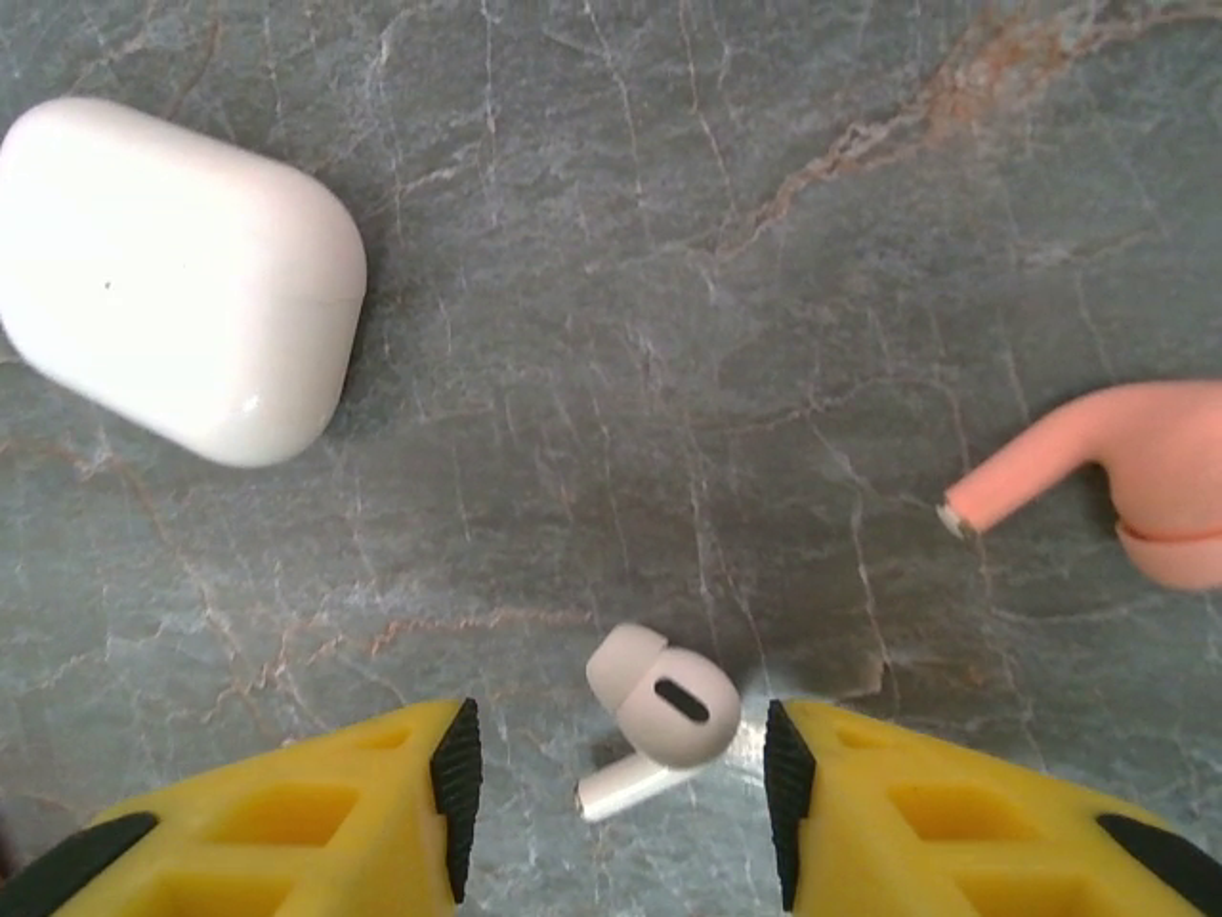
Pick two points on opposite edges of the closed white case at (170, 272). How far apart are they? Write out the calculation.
True size ≈ 4.3 cm
Edge pixels: (119, 413), (218, 142)
Apparent size = √((218 - 119)² + (413 - 142)²) = 289 px
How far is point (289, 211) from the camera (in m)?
0.097
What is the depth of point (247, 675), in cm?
13.7
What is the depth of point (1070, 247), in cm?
8.4
